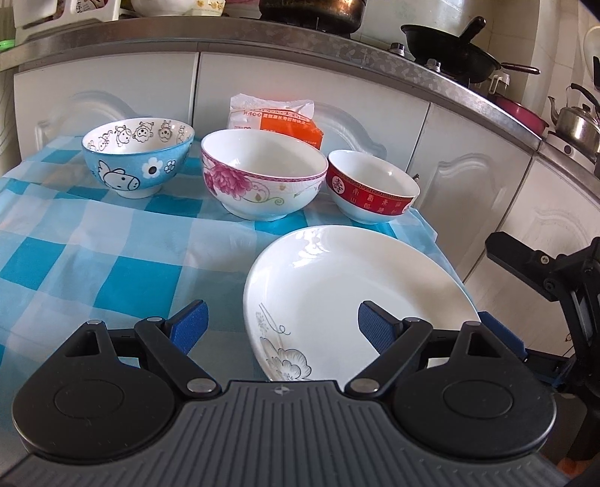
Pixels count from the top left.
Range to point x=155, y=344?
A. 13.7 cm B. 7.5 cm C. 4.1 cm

B. 7.5 cm

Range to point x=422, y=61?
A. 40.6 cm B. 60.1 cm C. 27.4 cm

B. 60.1 cm

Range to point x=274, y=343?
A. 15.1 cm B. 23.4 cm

A. 15.1 cm

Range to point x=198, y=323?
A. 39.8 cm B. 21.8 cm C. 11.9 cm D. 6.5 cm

C. 11.9 cm

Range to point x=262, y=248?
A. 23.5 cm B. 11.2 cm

A. 23.5 cm

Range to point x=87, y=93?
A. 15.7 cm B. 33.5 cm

B. 33.5 cm

